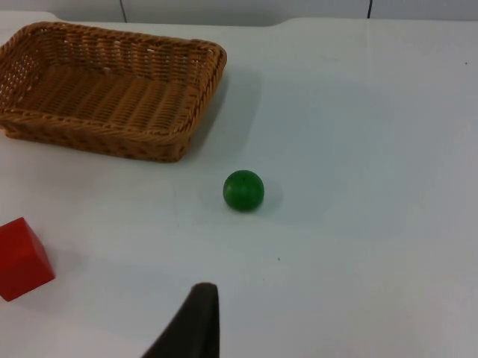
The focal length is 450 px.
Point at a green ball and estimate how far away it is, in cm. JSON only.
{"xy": [243, 190], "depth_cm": 45.5}
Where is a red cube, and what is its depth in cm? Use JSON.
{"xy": [25, 268], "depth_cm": 40.4}
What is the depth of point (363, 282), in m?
0.42
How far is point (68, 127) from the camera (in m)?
0.49
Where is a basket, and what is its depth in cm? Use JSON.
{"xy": [120, 93], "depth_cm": 60.5}
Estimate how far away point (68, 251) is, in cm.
46.0
